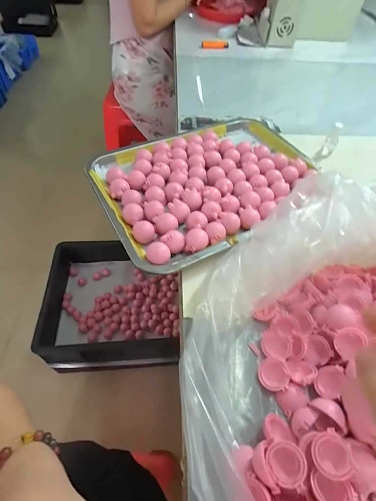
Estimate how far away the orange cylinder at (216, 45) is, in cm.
86.8
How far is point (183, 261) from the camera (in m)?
0.442
